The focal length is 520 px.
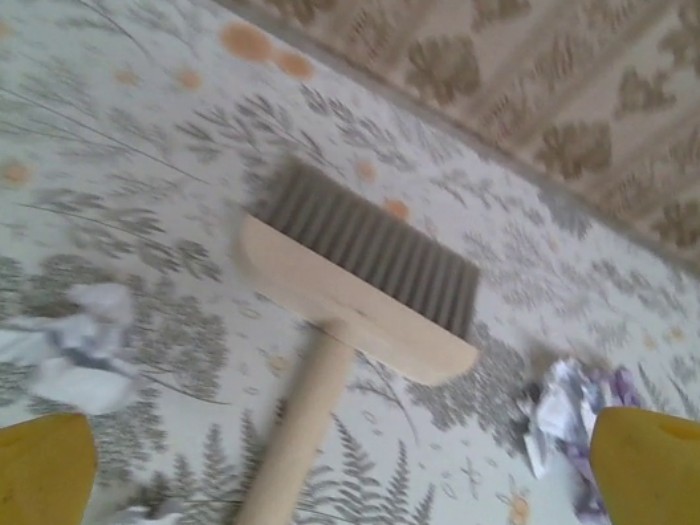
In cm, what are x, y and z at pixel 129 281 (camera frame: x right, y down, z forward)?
(-11.7, 1.0, 26.9)

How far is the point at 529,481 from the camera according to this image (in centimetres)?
31.6

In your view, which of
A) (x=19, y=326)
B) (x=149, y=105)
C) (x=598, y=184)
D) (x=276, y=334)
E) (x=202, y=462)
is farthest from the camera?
(x=598, y=184)

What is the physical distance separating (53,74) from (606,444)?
0.34 m

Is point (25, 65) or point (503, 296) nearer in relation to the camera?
point (25, 65)

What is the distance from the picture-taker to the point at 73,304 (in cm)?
25.2

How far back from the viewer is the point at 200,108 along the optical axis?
13.46 inches

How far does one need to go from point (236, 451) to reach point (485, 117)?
357 mm

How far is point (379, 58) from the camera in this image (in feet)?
1.47

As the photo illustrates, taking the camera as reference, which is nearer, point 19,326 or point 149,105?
point 19,326

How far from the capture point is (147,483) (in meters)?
0.23

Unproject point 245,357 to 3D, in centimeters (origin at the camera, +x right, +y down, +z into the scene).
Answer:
(-5.6, 5.1, 27.8)

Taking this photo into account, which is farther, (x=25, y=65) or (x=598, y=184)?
(x=598, y=184)

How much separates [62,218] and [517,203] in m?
0.34

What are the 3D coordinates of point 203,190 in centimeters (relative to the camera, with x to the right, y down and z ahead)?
(-9.0, -4.5, 31.4)

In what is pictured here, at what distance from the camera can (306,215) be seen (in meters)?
0.32

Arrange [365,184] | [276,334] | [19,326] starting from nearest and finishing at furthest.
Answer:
[19,326] → [276,334] → [365,184]

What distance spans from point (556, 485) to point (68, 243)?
316 millimetres

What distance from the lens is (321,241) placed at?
12.29 inches

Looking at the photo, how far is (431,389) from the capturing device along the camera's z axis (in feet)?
1.04

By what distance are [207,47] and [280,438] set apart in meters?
0.28

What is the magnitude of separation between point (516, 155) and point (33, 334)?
421mm

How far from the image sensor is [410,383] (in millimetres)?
313
